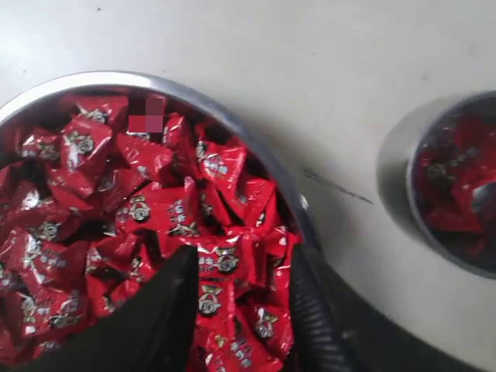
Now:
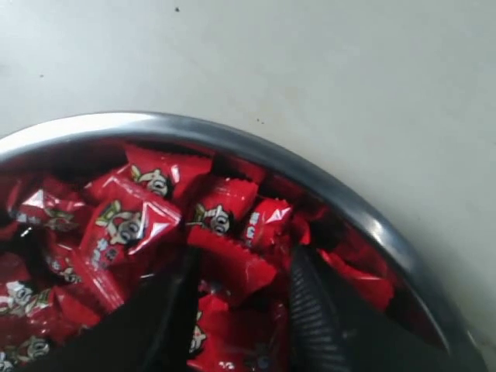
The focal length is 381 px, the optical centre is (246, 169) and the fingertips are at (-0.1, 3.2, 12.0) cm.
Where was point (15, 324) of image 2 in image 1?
[32, 213]
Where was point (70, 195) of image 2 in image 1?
[50, 133]
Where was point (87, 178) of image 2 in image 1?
[61, 126]
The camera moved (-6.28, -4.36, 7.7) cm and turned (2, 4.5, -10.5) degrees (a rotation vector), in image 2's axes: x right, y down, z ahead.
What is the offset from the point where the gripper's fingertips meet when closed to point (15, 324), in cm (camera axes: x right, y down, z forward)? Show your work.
In image 1: (32, 213)
Lens distortion: small
With the camera's turn undone = (32, 213) rotated by (-2, -4.5, 10.5) degrees = (-16, 184)
Parallax in y = 184 - 324 = -140 px
Pixels from centre = 184 - 169 = 15 px
Depth = (focal length · move down - pixels from centre · move ahead) / parallax = (381 · (-4.36) - 15 · 7.7) / (-140) = (-1661.16 - 115.5) / (-140) = -1776.66 / (-140) = 12.7 cm
Right of the camera = (x - centre x) · depth / focal length = (15 - 246) · 12.7 / 381 = -7.7 cm
Down from the camera = (y - centre y) · depth / focal length = (324 - 169) · 12.7 / 381 = 5.2 cm
Offset = (right, down, depth) - fingertips = (-7.7, 5.2, 12.7) - (-0.1, 3.2, 12.0) = (-7.6, 2.0, 0.7) cm
If I closed now, would that point be between the fingertips? no
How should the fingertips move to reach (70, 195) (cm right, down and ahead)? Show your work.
In image 1: (50, 133)
Lens distortion: small
With the camera's turn undone = (50, 133) rotated by (-2, -4.5, 10.5) degrees = (21, 106)
Parallax in y = 106 - 195 = -89 px
Pixels from centre = 106 - 169 = -63 px
Depth = (focal length · move down - pixels from centre · move ahead) / parallax = (381 · (-4.36) - (-63) · 7.7) / (-89) = (-1661.16 - (-485.1)) / (-89) = -1176.06 / (-89) = 13.2 cm
Right of the camera = (x - centre x) · depth / focal length = (70 - 246) · 13.2 / 381 = -6.1 cm
Down from the camera = (y - centre y) · depth / focal length = (195 - 169) · 13.2 / 381 = 0.9 cm
Offset = (right, down, depth) - fingertips = (-6.1, 0.9, 13.2) - (-0.1, 3.2, 12.0) = (-6.0, -2.3, 1.2) cm
If I closed now, would that point be between the fingertips? no
